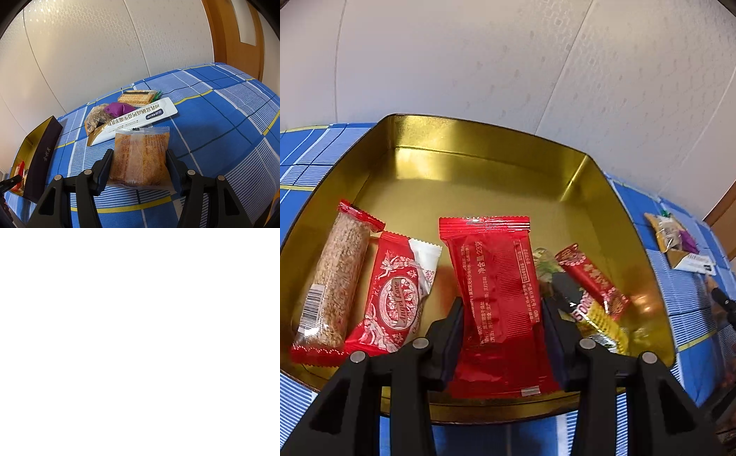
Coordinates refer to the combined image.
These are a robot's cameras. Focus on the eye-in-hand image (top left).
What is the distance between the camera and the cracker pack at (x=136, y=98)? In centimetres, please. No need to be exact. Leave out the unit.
23
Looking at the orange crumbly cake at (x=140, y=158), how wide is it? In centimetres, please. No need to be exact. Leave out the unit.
5
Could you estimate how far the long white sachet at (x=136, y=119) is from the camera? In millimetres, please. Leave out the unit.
179
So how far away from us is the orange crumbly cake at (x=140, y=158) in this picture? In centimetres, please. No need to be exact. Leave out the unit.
10
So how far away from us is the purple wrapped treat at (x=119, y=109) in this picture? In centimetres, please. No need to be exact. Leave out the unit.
19
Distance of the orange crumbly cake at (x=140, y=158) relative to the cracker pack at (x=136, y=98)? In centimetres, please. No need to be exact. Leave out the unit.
16
